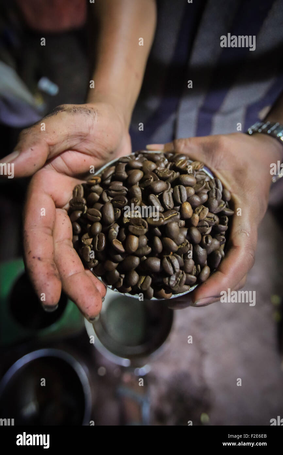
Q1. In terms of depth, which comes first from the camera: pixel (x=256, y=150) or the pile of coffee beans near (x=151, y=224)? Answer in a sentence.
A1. Comparing how far pixel (x=256, y=150) and the pile of coffee beans near (x=151, y=224) are from the camera, the nearer is the pile of coffee beans near (x=151, y=224).

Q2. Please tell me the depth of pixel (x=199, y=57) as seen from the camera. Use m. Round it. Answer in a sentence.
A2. Looking through the camera, pixel (x=199, y=57) is about 0.28m away.

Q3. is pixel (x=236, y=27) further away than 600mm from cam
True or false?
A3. False

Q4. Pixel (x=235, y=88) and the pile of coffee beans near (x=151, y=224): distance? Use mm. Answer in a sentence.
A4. Measured point to point, pixel (x=235, y=88) and the pile of coffee beans near (x=151, y=224) are 162mm apart.

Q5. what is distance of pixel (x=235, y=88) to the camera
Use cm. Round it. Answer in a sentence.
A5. Pixel (x=235, y=88) has a depth from the camera of 30cm.

